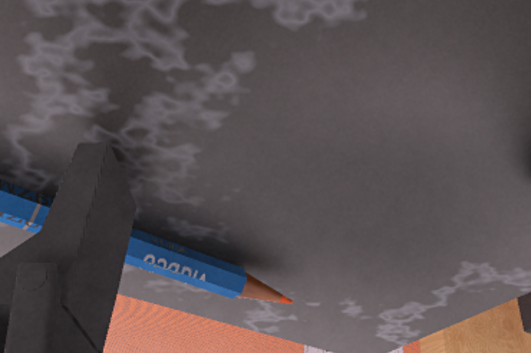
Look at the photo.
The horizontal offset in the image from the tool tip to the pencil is 67 millimeters left.
